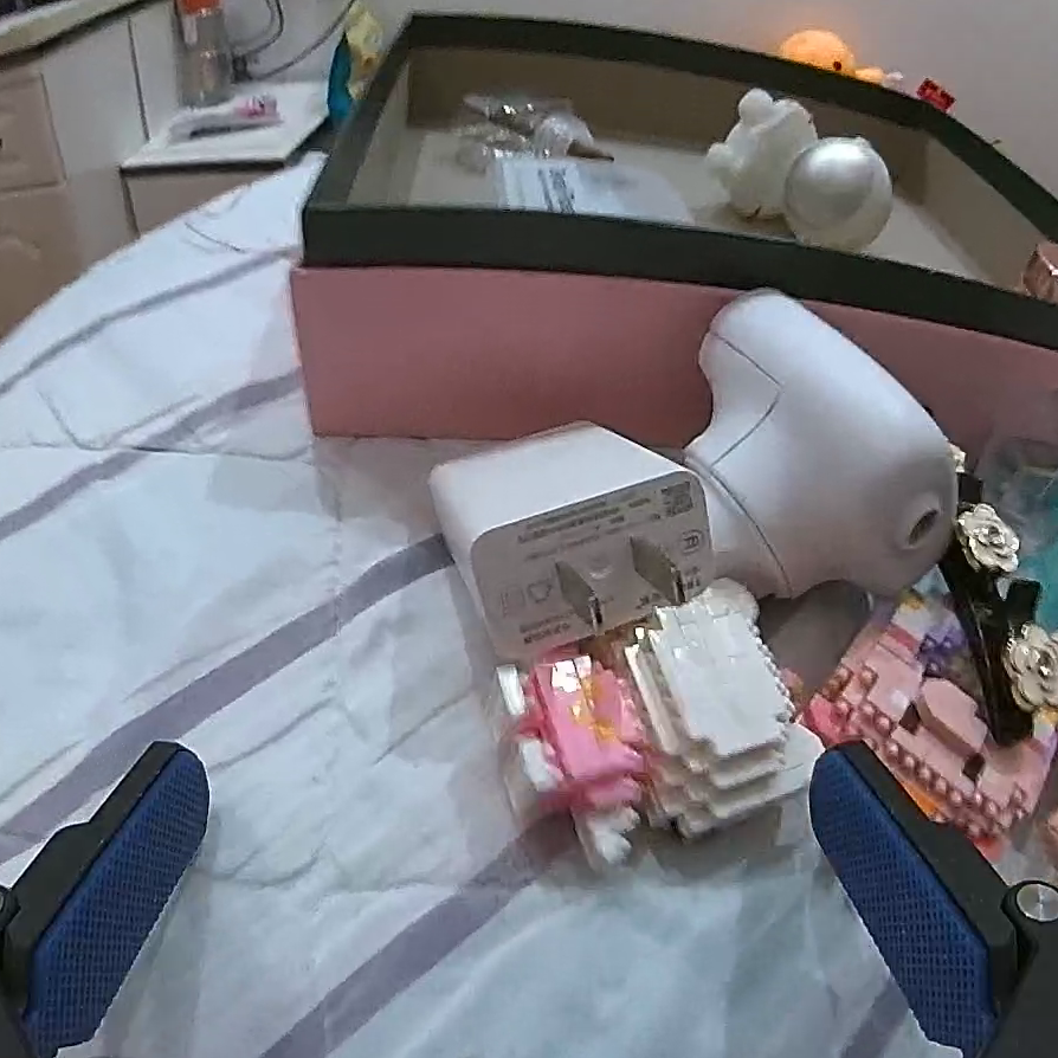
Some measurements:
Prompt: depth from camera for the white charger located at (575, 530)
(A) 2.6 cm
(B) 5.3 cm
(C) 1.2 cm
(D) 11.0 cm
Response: (D) 11.0 cm

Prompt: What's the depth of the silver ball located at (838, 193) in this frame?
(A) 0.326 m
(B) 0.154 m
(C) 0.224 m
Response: (C) 0.224 m

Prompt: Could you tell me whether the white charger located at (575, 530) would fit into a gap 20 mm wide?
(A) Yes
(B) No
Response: (B) No

